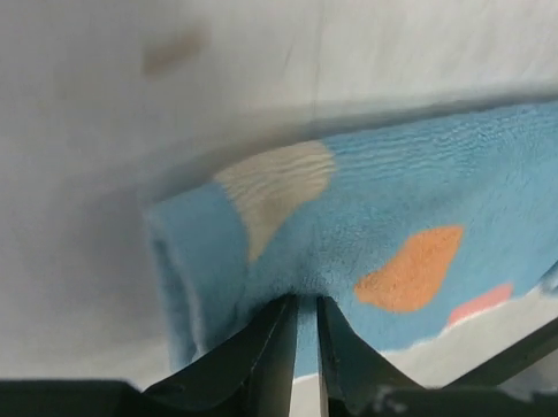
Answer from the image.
### how far do the fingers have to go forward to get to the light blue towel located at (414, 207)
[millimetres]
17 millimetres

### Find the left/right offset of the light blue towel located at (414, 207) relative to the tips of the gripper. [millimetres]
right by 34 millimetres

